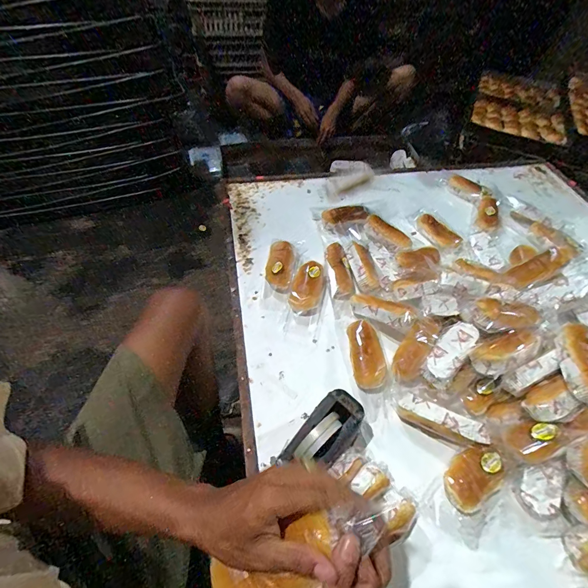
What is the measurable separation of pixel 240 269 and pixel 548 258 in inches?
28.07

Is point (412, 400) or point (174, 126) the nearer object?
point (412, 400)

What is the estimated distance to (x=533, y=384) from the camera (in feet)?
1.797

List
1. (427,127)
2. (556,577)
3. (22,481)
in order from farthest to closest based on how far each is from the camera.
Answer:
(427,127) → (556,577) → (22,481)

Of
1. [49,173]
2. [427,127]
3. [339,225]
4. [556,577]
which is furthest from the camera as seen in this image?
[427,127]

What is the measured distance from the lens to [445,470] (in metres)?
0.550

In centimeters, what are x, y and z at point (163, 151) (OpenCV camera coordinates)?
(-45.6, -49.7, 112.4)

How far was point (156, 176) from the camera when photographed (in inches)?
48.20

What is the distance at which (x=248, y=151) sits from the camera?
138.8cm

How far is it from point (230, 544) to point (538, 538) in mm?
523

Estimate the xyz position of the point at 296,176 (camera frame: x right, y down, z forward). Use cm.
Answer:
(0.9, -39.6, 108.8)

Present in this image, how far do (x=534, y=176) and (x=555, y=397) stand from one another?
0.936 meters

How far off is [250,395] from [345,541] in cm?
38.3

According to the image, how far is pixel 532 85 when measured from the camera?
165.5 cm

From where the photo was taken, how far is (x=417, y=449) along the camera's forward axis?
1.904 feet

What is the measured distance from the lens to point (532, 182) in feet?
3.614

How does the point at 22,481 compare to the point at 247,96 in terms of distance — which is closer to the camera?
the point at 22,481

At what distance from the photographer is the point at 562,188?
108.4cm

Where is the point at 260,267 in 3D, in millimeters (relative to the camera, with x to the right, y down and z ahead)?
(-84, -66, 817)

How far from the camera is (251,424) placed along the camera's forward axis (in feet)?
1.973

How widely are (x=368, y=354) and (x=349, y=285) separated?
178mm

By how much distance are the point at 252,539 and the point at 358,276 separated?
1.916 feet

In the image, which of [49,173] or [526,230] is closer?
[49,173]
